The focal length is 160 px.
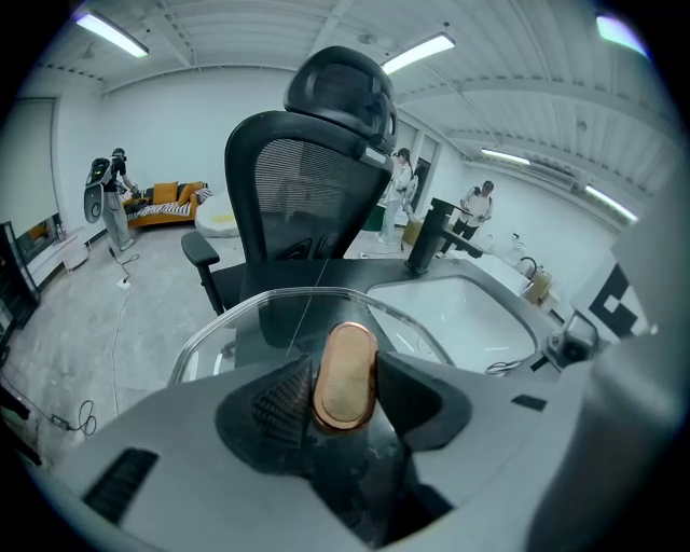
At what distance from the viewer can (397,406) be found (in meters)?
0.082

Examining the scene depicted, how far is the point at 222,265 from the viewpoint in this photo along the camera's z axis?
1.471 metres

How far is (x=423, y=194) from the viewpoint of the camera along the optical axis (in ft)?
13.476

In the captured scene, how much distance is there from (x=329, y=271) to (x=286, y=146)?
228mm

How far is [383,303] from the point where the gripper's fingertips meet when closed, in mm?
149

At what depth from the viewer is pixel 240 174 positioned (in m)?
0.185

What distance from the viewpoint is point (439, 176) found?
12.492 ft

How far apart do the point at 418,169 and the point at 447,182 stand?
1131mm

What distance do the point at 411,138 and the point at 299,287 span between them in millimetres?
4766

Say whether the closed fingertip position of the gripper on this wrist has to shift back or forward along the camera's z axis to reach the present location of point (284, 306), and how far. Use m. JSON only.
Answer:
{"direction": "forward", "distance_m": 0.105}

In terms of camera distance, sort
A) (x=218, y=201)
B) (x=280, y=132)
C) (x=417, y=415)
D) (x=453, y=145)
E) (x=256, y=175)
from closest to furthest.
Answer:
1. (x=417, y=415)
2. (x=280, y=132)
3. (x=256, y=175)
4. (x=218, y=201)
5. (x=453, y=145)

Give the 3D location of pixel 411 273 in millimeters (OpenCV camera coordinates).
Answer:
(169, -4, 389)

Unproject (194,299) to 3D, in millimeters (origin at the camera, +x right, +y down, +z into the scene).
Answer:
(-1212, 197, 1038)

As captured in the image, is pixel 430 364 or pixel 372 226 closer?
pixel 430 364

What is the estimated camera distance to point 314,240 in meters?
0.486

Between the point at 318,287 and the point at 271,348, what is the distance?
11.6 centimetres

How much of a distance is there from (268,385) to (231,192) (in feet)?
0.859

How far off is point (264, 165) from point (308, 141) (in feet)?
0.257

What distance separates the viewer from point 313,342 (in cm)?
18.6

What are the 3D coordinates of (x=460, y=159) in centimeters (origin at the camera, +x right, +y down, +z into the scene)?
(350.9, -349.0, 362.7)

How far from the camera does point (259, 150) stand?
0.572ft

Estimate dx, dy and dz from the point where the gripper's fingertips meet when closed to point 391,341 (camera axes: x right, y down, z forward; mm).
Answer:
(57, 36, 95)

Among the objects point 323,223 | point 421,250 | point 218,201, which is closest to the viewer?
point 421,250

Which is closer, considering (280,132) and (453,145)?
(280,132)

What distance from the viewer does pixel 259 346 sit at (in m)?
0.166

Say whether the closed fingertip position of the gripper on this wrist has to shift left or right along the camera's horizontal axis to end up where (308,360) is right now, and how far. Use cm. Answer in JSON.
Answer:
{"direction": "left", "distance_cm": 3.2}

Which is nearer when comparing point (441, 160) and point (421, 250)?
point (421, 250)
